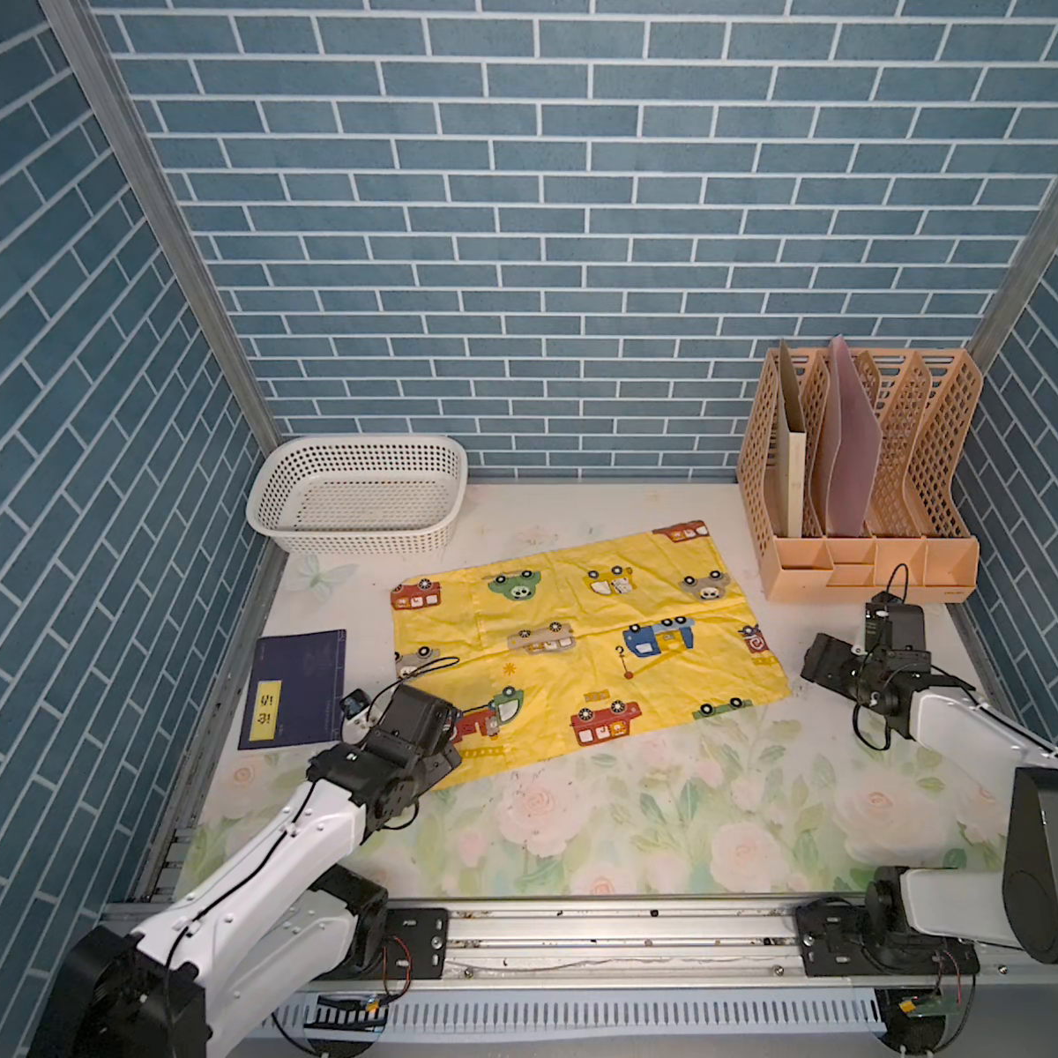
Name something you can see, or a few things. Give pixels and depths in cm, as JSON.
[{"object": "dark blue book", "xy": [291, 699], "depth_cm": 93.9}]
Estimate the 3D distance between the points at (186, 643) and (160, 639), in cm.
6.4
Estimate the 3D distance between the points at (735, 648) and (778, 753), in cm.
17.1
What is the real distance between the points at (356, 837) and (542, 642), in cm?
46.7
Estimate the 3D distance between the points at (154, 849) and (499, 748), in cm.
47.2
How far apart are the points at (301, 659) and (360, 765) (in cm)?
43.6
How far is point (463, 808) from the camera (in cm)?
85.4
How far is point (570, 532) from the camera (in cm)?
115.6
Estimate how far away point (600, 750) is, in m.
0.905
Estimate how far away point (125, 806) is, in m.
0.811
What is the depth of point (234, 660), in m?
1.044
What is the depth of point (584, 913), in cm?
78.5
